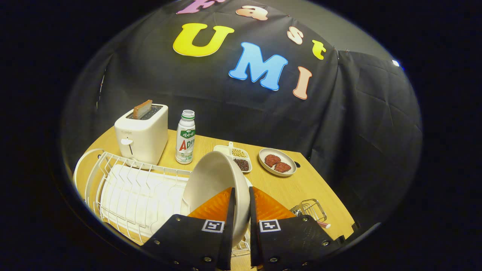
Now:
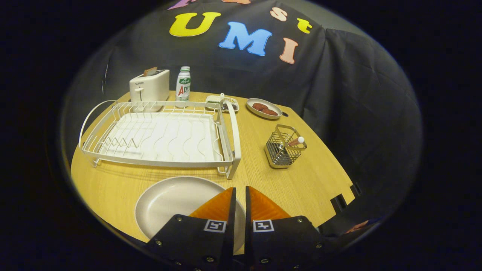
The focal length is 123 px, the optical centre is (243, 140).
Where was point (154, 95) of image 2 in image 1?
[148, 150]
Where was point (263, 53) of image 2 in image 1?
[276, 87]
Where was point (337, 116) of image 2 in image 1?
[345, 156]
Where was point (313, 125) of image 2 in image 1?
[320, 167]
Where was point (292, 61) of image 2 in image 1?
[305, 96]
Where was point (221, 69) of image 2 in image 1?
[229, 107]
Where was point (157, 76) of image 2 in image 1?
[151, 124]
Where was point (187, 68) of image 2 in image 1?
[191, 115]
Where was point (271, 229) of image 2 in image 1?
on the gripper
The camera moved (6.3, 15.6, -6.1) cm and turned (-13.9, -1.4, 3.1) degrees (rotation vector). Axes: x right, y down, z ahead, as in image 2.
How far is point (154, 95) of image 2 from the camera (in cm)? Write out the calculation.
Same point in image 1: (148, 150)
Lens distortion: too large to triangulate
Estimated depth ≈ 30.8 cm
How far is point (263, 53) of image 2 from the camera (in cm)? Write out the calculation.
Same point in image 1: (276, 87)
Lens distortion: too large to triangulate
Estimated depth ≈ 64.1 cm
